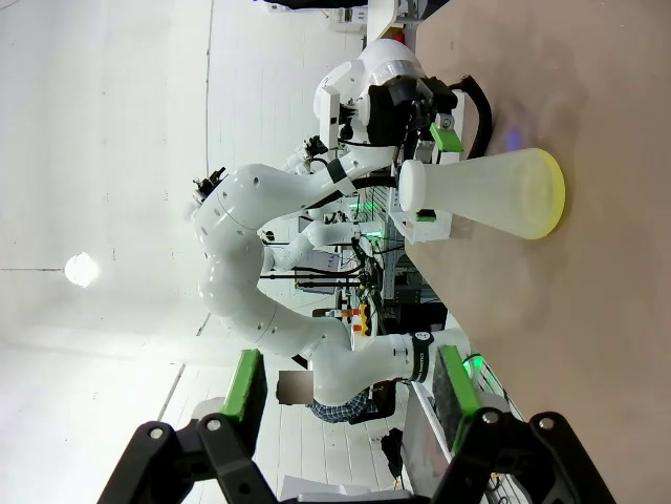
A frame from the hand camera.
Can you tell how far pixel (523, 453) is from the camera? 0.086 m.
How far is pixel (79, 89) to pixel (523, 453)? 5.175 m.
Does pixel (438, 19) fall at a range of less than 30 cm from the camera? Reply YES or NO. NO.
